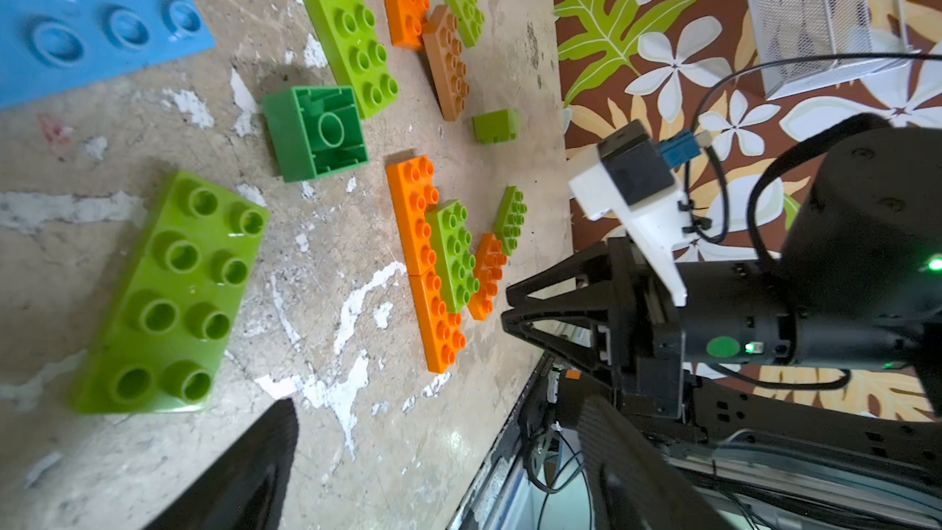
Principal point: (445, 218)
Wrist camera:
In the camera frame (x right, y down, z forward), what are the coordinates of the upturned dark green square if the origin is placed at the point where the gripper's fingertips meet? Use cm.
Answer: -4.9, -8.1, 4.3
